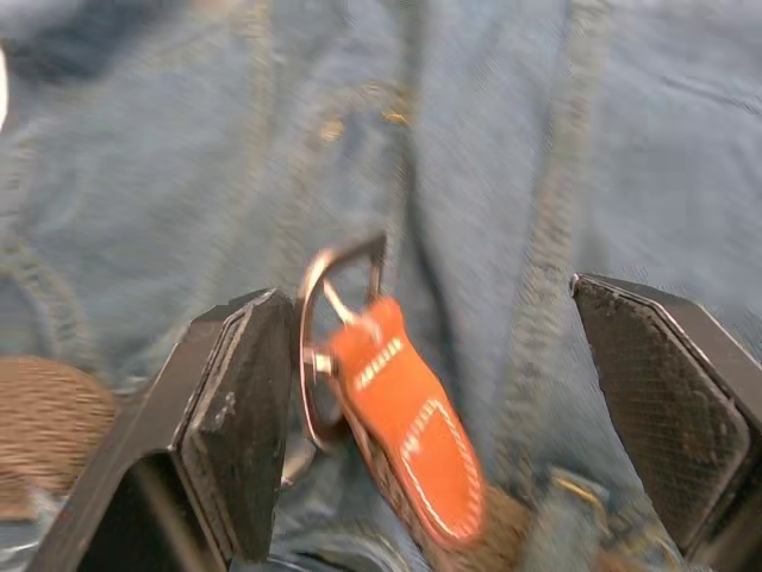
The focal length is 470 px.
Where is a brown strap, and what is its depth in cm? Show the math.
Pixel: (467, 524)
Edge pixels: (375, 480), (461, 425)
Size in the image = √((461 − 375)² + (480 − 425)²) = 102 px
Actual size ≈ 2.5 cm
Distance from the camera = focal length × actual size ÷ size in the image = 470 × 2.5 ÷ 102 = 11.5 cm
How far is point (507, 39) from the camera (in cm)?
18.2
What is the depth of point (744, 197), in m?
0.143
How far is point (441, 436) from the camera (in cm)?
11.3
